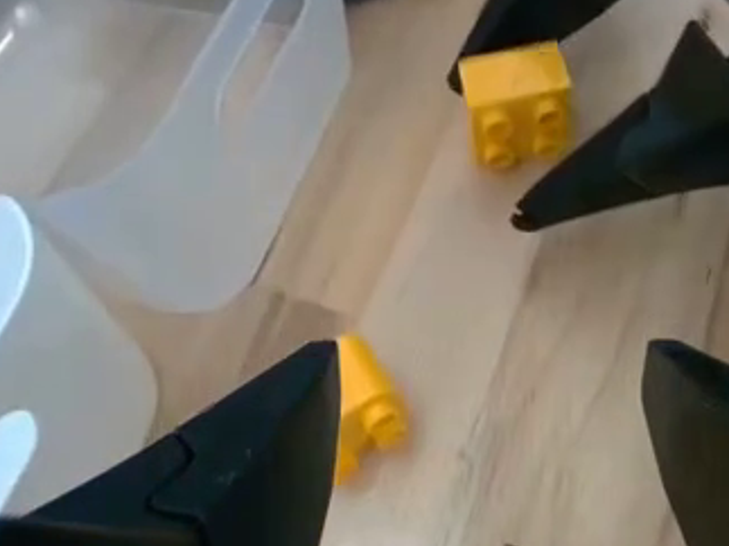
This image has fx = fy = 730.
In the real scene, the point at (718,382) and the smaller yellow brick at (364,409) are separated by 109 mm, point to point.
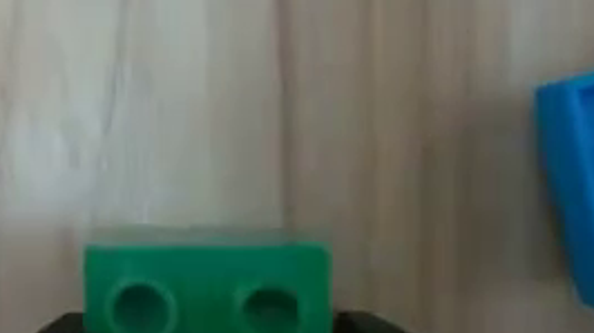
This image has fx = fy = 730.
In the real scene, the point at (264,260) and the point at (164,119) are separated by 31 mm, point to point.
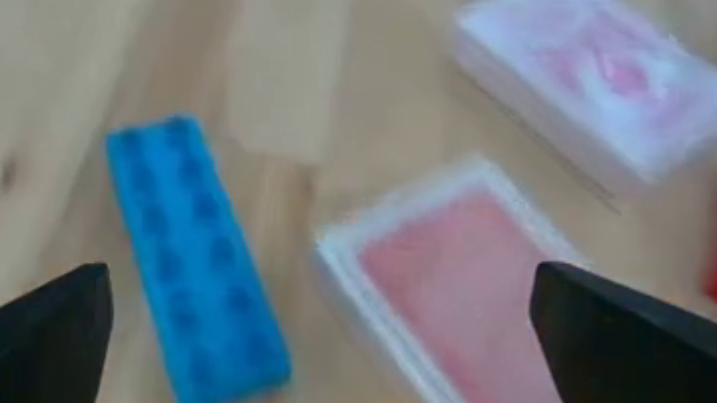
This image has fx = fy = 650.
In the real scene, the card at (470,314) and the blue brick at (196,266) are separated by 80 mm, point to point.
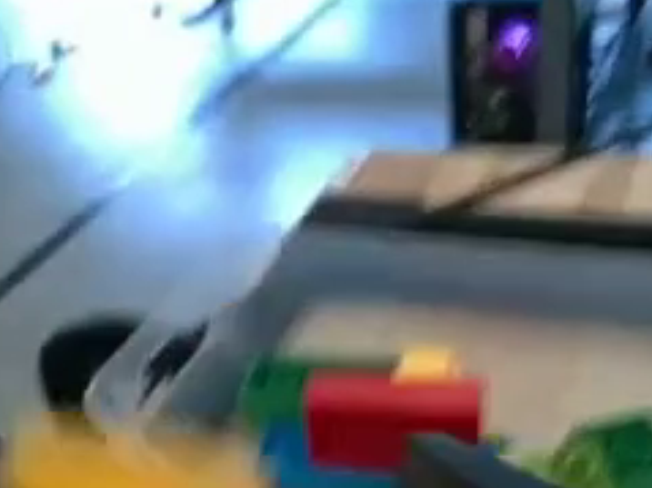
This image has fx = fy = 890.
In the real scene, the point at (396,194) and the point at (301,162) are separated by 2255 mm, point to point.
